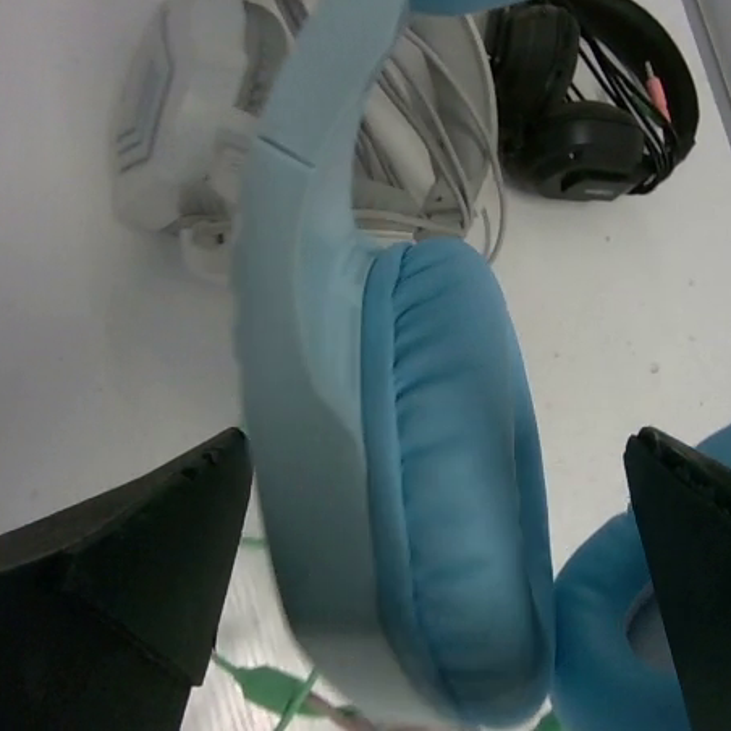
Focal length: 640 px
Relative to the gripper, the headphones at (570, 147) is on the right.
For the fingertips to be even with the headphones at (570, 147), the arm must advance 253 mm.
